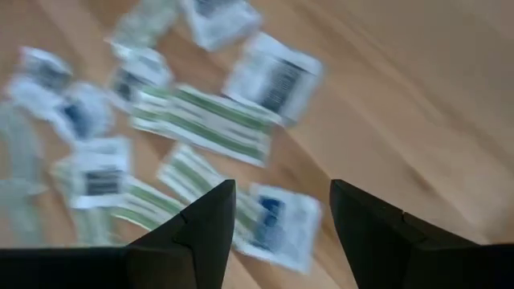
If the next step is backing off from the green-white strip sachet at (188,173), which way, left or right in the camera image, should the gripper head? Format: JSON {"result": "right"}
Scanning the photo from top to bottom, which of the green-striped strip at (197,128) or the green-white strip sachet at (188,173) would you reach last? Format: JSON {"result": "the green-white strip sachet"}
If you swept your eyes up from the bottom edge of the picture, which of the green-white strip sachet at (188,173) or the green-striped strip would you come to first? Format: JSON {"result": "the green-white strip sachet"}
